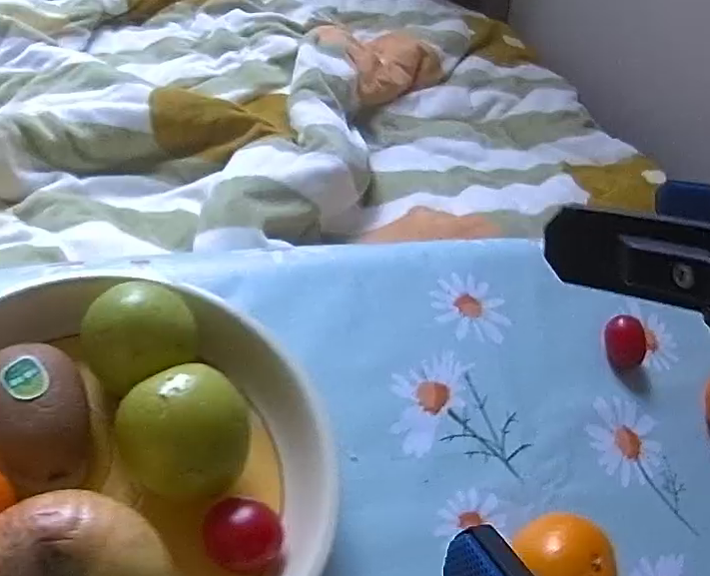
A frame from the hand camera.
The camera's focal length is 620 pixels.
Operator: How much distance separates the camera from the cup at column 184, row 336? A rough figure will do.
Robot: I can't tell, because I don't see any cup.
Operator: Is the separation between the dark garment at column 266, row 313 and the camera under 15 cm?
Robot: I'd need a view that shows the dark garment, and this one doesn't.
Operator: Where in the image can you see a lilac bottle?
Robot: The camera can't see the lilac bottle from here.
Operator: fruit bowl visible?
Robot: Yes
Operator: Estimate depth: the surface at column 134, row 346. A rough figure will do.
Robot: Estimated at 24 cm.
